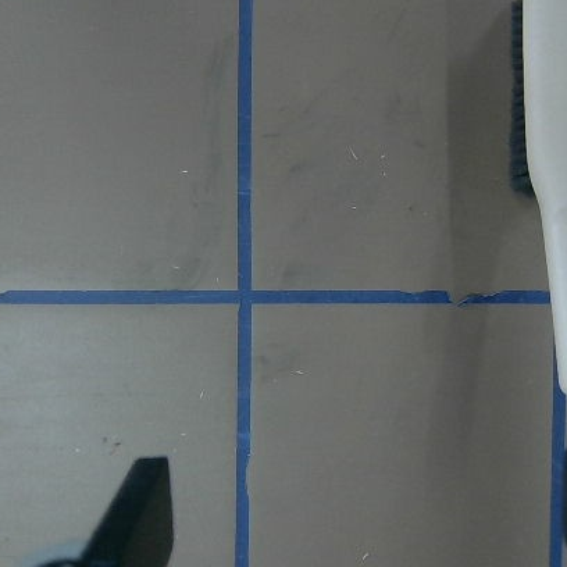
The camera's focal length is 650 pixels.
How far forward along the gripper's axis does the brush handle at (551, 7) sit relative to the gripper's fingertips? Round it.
11 inches in the pointing direction.
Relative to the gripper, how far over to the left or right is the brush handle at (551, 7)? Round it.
Probably 6 inches right.
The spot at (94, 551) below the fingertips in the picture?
Yes.
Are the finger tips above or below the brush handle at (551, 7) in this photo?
The finger tips appear below the brush handle at (551, 7) in the photo.
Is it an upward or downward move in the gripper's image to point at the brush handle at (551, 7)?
Looks like up.
